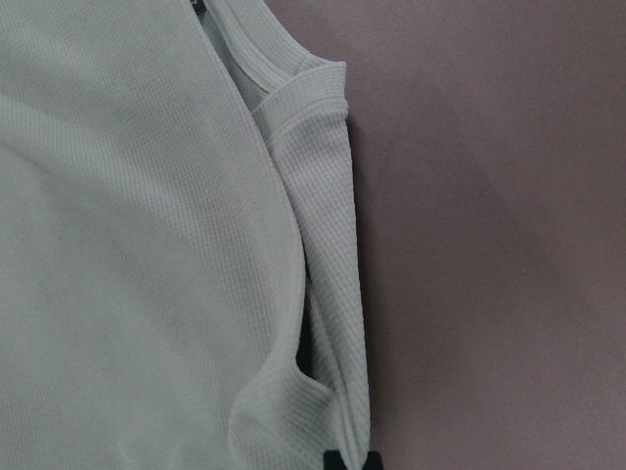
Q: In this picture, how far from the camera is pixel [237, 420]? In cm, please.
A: about 17.4 cm
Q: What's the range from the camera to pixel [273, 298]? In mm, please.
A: about 194 mm
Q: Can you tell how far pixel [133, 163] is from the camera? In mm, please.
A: about 224 mm
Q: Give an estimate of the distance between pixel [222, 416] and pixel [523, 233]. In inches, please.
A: about 6.4 in
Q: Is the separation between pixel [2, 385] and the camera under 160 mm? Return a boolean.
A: false
